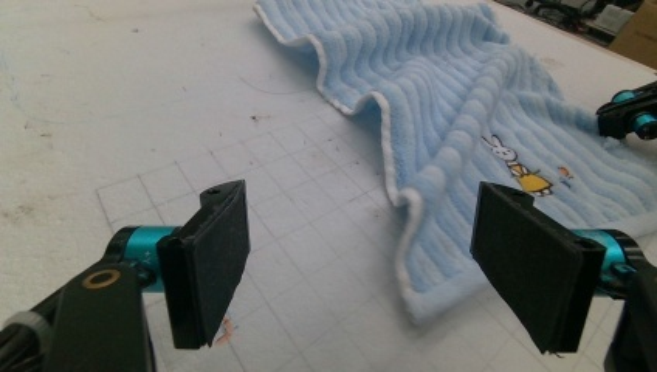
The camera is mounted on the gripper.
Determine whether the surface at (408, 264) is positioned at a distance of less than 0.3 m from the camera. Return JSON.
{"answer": true}
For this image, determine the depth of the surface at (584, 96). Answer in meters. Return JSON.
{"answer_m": 0.337}
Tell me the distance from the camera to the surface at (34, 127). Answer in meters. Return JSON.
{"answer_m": 0.186}
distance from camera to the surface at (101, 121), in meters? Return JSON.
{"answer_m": 0.199}
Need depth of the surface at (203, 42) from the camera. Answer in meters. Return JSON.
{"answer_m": 0.287}
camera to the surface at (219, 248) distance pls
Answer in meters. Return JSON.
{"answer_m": 0.081}
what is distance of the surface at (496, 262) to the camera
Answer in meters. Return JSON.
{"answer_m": 0.091}
